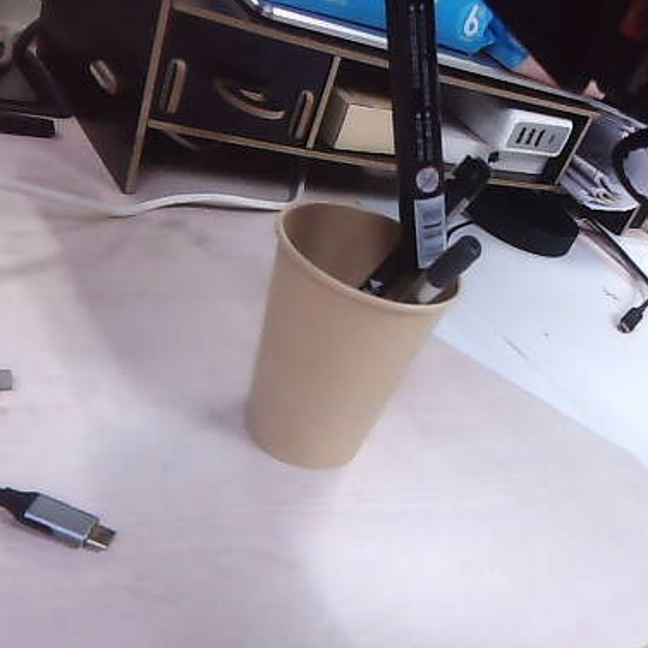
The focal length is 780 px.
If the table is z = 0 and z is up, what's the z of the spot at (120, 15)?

81 millimetres

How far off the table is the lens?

220 millimetres

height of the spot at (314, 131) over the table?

53 millimetres

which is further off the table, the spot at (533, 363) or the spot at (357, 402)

the spot at (357, 402)

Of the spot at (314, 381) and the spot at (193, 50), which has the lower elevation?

the spot at (314, 381)

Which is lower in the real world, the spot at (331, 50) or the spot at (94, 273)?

the spot at (94, 273)

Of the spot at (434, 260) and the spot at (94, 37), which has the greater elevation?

the spot at (434, 260)

